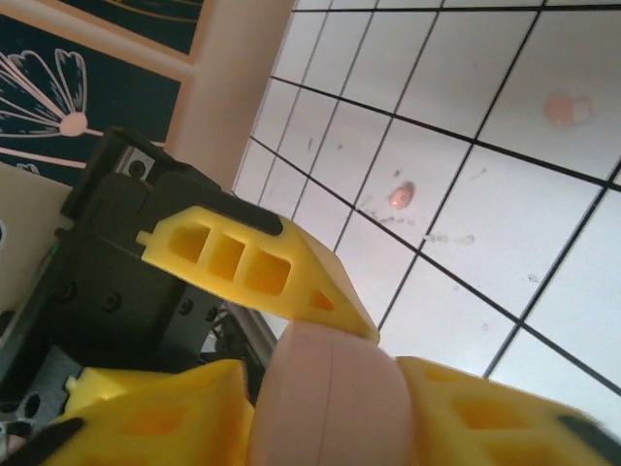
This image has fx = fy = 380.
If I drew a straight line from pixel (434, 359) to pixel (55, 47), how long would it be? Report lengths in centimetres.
62.4 centimetres.
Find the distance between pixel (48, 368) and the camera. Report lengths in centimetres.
10.3 centimetres.
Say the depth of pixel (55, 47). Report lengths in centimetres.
53.1 centimetres.
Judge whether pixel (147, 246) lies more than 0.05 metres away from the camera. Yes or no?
Yes.
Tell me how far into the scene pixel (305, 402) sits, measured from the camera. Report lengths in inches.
2.5 inches.
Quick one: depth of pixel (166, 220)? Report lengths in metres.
0.102 metres.
